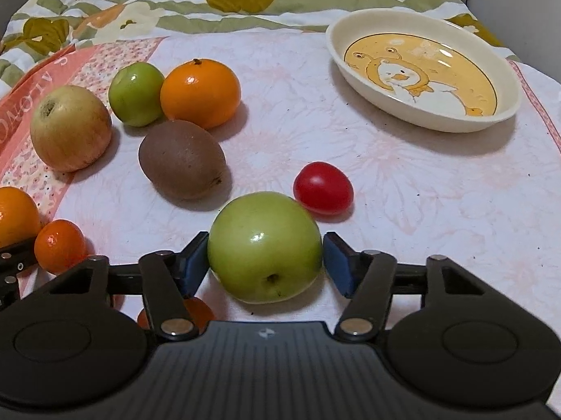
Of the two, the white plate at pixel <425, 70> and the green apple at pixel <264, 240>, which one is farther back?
The white plate
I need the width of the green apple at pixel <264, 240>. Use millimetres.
About 47 mm
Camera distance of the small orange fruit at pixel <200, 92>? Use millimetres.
About 205 mm
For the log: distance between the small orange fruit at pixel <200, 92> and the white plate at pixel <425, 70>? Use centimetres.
About 21.8 cm
